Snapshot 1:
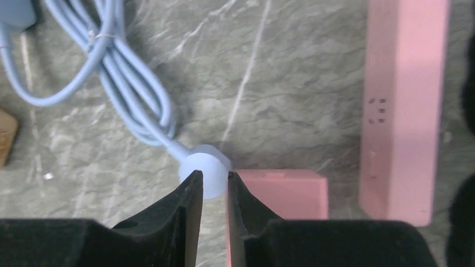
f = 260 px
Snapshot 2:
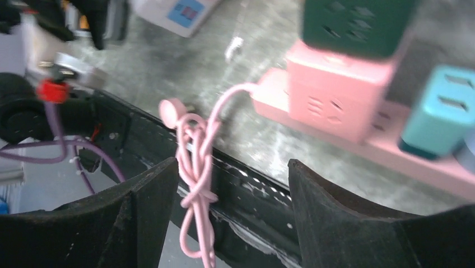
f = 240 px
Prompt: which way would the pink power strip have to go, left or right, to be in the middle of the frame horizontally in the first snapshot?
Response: Left.

